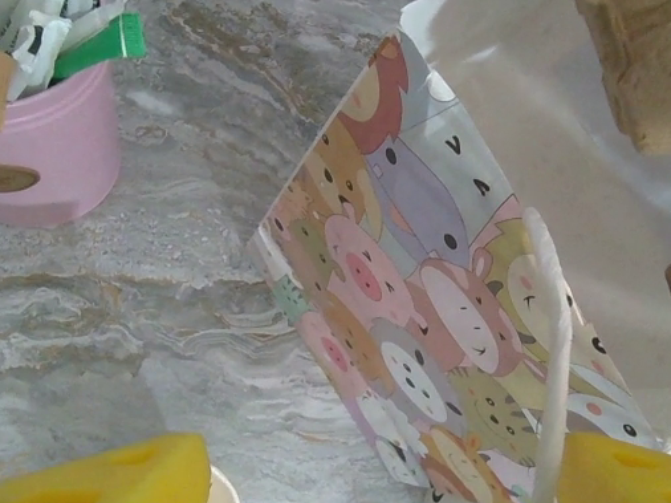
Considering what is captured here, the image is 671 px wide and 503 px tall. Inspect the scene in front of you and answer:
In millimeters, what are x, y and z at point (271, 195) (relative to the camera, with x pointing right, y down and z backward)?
(-50, -44, -417)

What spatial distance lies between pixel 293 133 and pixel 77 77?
21.8cm

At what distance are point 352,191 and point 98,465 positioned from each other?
15.8cm

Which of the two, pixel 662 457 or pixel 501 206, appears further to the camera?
pixel 501 206

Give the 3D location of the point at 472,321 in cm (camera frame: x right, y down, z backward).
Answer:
(5.2, 2.7, -19.4)

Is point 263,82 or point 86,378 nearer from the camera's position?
point 86,378

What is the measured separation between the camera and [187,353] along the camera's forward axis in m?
0.365

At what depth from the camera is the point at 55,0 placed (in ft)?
0.632

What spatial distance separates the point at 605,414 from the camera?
0.518 feet

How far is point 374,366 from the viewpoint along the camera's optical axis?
0.301 metres

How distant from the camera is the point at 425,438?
295 mm

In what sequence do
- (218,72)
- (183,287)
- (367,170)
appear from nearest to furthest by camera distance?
(367,170) → (183,287) → (218,72)

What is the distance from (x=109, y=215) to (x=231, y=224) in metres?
0.083

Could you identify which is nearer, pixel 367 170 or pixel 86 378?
pixel 367 170

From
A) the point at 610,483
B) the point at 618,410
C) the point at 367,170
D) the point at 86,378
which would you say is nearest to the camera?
the point at 610,483

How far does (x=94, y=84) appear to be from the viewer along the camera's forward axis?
25.2 cm

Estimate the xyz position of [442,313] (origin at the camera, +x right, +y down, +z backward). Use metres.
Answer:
(0.044, 0.025, -0.209)

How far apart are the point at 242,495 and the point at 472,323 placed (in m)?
0.239

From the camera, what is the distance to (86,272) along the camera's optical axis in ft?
1.174

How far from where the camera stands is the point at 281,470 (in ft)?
1.196

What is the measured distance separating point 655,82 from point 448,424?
20.2 centimetres

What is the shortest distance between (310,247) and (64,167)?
139 millimetres

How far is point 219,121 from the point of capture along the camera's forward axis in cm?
41.8
